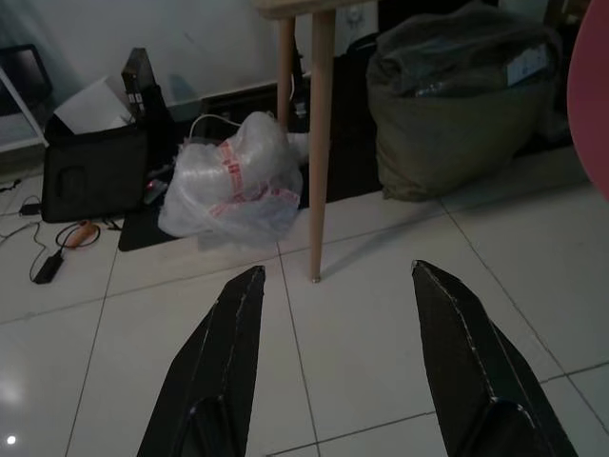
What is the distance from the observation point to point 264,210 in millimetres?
1146

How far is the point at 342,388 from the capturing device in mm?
823

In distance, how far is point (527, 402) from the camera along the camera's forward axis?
2.62 inches

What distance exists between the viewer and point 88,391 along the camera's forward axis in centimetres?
88.5

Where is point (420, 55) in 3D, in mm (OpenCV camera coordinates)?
(290, -441, 998)

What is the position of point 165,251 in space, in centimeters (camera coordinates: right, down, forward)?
(-42.9, 7.6, 116.6)

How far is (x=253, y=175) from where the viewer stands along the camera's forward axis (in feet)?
3.681

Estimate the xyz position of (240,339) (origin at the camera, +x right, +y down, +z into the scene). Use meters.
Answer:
(-0.014, 0.024, 0.081)

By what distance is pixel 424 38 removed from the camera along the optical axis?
106.1 centimetres

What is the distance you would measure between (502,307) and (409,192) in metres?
0.421

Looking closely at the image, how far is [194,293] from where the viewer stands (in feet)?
3.413

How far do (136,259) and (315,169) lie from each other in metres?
0.652

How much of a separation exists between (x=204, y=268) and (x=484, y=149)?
0.842m

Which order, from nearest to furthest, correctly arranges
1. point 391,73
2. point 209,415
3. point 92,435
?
point 209,415
point 92,435
point 391,73

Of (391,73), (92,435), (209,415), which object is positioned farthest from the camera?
(391,73)

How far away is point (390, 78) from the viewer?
103.0 cm

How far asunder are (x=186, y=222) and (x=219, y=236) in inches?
4.68

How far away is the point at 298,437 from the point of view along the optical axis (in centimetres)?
76.6

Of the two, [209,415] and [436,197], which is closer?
[209,415]

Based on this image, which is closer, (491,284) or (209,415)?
(209,415)

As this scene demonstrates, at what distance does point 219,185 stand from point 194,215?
11.1 centimetres

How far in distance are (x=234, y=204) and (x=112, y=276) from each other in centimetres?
41.1
